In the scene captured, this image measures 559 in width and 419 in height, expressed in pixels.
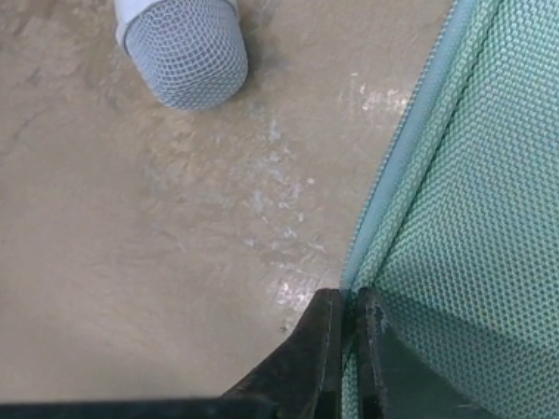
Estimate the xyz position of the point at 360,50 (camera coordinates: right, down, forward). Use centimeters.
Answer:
(3.3, -6.4, 23.4)

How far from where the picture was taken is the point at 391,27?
0.23 meters

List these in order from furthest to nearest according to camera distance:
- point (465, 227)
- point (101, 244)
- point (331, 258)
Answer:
point (101, 244) → point (331, 258) → point (465, 227)

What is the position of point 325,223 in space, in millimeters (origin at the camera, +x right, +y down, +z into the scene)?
(20, 6, 245)

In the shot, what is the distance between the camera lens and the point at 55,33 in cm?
31.6

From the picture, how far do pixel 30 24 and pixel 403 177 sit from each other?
0.26 meters

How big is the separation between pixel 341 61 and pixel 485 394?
5.92 inches

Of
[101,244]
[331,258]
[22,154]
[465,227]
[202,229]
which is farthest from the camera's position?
[22,154]

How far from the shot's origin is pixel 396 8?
22.6 centimetres

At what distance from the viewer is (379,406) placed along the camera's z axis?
0.07m

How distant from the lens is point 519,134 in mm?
132

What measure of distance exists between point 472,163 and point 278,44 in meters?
0.14

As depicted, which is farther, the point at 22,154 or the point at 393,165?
the point at 22,154

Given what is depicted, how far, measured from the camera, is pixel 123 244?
0.30 meters

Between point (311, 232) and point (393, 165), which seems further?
point (311, 232)

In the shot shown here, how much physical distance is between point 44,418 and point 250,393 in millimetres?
49

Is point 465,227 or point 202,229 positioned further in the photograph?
point 202,229

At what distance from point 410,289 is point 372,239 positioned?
0.02m

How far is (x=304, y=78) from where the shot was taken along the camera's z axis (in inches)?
9.72

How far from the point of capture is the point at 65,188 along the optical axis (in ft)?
1.04

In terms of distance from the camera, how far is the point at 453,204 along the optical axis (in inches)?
5.44

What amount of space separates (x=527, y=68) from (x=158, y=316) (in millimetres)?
216

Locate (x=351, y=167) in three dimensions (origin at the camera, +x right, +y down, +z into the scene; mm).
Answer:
(30, -17, 238)
